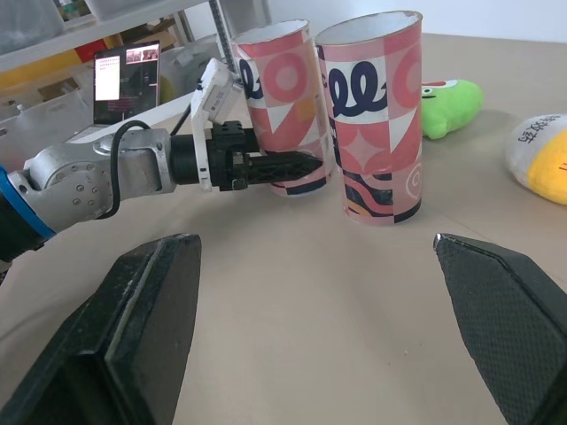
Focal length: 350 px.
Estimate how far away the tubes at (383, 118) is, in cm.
24.5
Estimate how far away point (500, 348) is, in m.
0.072
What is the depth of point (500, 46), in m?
0.528
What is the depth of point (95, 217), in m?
0.307
